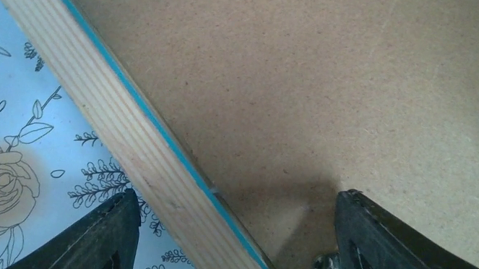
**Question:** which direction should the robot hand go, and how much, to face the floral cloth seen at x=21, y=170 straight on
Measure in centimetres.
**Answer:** 7.3 centimetres to the left, then 0.4 centimetres up

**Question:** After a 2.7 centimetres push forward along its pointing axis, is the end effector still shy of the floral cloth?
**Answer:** no

